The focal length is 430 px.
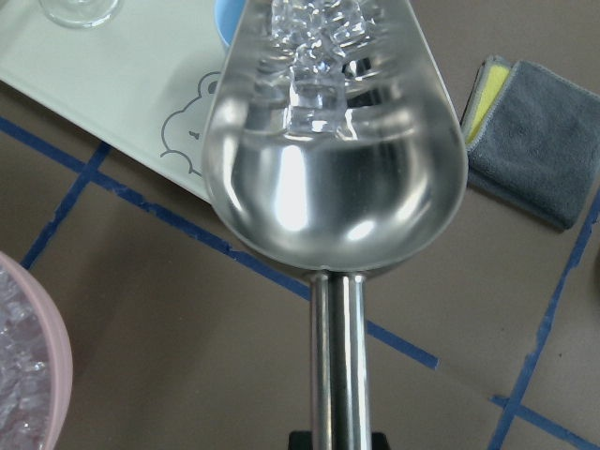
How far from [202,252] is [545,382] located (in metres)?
0.306

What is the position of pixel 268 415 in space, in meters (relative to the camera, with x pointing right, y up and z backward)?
(-0.025, -0.149, -0.336)

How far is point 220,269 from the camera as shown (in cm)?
34.9

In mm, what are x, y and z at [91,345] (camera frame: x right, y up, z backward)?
(-160, -93, -330)

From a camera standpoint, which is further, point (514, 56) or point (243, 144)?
point (514, 56)

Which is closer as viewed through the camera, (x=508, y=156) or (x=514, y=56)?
(x=508, y=156)

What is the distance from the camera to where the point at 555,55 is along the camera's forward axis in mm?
412

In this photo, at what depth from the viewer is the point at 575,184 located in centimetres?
37.6

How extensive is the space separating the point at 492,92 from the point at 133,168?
319mm

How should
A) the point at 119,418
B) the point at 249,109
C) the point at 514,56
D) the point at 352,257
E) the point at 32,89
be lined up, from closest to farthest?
the point at 352,257 → the point at 249,109 → the point at 119,418 → the point at 32,89 → the point at 514,56

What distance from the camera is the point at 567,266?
38.1 centimetres

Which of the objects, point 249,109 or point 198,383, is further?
point 198,383

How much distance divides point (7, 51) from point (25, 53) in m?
0.015

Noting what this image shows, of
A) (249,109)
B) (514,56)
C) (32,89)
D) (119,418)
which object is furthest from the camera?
(514,56)

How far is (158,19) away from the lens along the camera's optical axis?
1.225 ft

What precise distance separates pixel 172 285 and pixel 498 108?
12.46 inches

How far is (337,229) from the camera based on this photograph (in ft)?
0.484

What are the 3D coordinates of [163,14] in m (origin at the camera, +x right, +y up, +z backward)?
(-0.119, 0.181, -0.375)

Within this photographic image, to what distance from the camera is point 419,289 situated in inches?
14.36

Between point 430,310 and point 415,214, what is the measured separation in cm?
23.8

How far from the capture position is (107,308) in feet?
1.100

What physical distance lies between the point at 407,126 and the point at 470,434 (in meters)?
0.297

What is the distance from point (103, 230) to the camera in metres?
0.344
